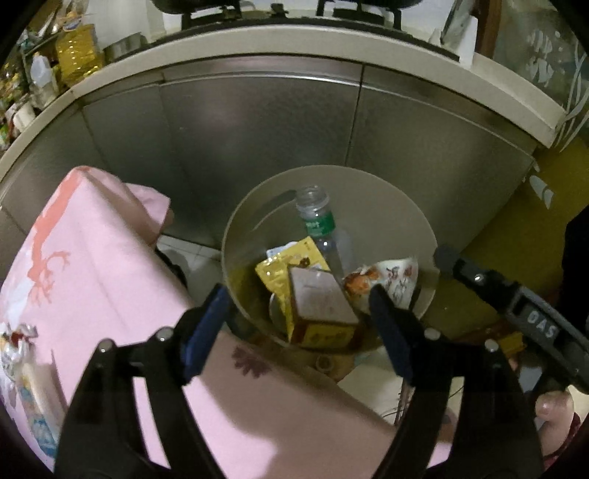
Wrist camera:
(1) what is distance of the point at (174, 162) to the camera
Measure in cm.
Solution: Looks like 48.2 centimeters.
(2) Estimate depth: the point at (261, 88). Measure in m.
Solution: I'd say 0.308 meters.
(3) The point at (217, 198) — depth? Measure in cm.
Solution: 56.2 centimeters, roughly.
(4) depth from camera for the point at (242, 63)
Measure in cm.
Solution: The point at (242, 63) sits about 27.6 centimeters away.
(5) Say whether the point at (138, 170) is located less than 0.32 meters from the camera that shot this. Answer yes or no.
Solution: No
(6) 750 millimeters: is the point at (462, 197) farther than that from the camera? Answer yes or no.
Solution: No
